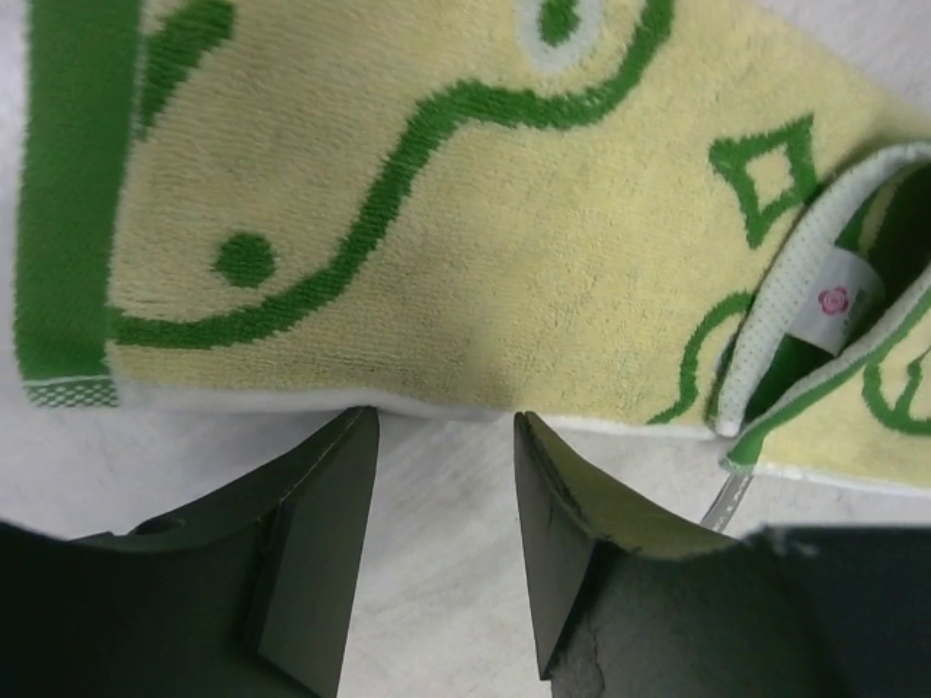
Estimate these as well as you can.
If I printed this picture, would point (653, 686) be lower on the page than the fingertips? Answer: Yes.
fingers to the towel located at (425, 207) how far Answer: The towel located at (425, 207) is located 0.05 metres from the end effector's fingertips.
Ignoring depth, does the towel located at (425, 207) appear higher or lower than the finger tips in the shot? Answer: In the shot, the towel located at (425, 207) appears higher than the finger tips.
